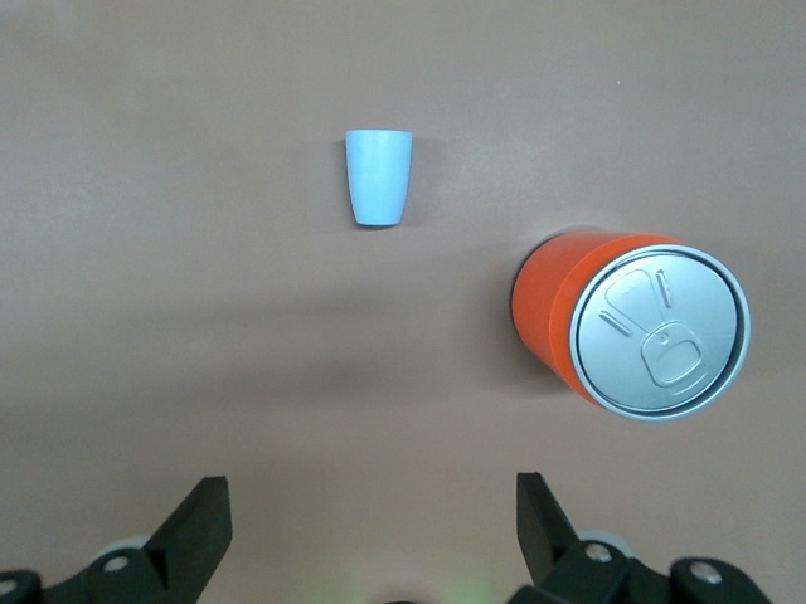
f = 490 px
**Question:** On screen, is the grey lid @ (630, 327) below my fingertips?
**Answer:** no

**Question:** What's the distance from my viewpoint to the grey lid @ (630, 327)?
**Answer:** around 17.3 inches

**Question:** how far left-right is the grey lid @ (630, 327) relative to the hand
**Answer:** right: 8.5 inches

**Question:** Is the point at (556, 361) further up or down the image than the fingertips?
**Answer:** up

